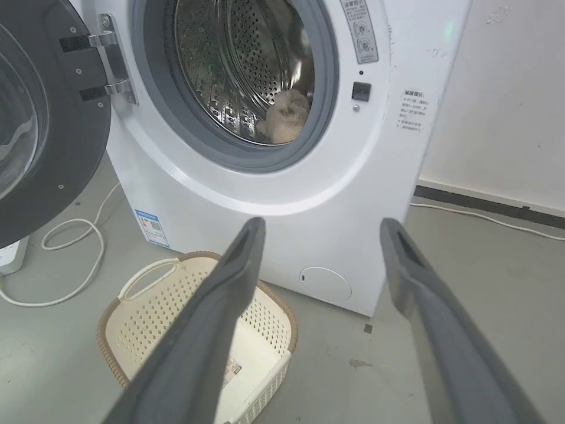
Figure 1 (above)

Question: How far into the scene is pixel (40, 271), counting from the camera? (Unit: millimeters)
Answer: Around 794 millimeters.

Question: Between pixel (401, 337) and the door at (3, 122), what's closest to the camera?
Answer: The door at (3, 122).

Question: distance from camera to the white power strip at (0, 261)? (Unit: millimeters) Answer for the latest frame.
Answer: Around 782 millimeters.

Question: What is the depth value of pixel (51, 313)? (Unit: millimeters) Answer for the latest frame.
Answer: Around 692 millimeters.

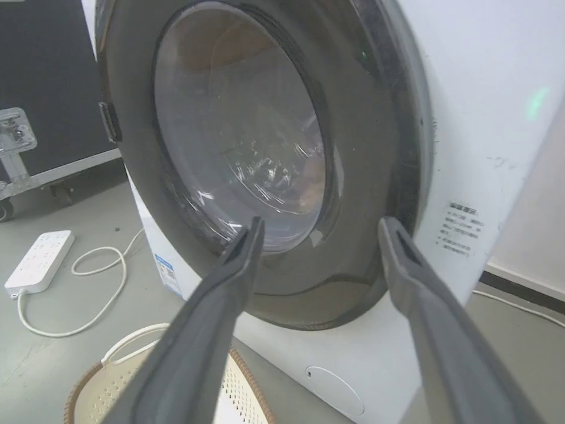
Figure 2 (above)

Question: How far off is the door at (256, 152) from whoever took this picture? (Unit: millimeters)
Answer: Around 415 millimeters.

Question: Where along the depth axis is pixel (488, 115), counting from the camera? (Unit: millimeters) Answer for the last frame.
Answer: Around 186 millimeters.

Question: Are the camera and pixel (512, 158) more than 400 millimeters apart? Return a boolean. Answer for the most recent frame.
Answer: False

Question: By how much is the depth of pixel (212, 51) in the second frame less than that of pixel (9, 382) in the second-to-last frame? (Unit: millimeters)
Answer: 208 millimeters.

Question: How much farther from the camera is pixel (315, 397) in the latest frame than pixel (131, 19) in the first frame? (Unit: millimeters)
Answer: 107 millimeters.

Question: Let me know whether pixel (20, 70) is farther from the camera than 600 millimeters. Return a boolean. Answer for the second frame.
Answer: True

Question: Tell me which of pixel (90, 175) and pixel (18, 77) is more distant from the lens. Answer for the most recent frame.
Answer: Pixel (90, 175).

